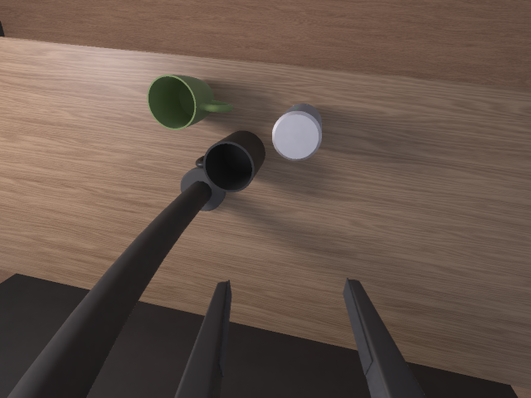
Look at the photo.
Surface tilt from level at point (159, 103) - 89°
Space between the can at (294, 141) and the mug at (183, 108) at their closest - 0.078 meters
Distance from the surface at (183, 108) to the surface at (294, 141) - 0.241 meters
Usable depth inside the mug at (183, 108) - 0.088 meters
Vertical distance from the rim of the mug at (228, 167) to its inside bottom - 0.090 meters
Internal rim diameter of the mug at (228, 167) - 0.075 meters
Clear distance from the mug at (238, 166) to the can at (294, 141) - 0.044 meters
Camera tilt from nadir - 26°
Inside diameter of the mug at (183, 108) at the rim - 0.072 meters
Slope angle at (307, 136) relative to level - 0°
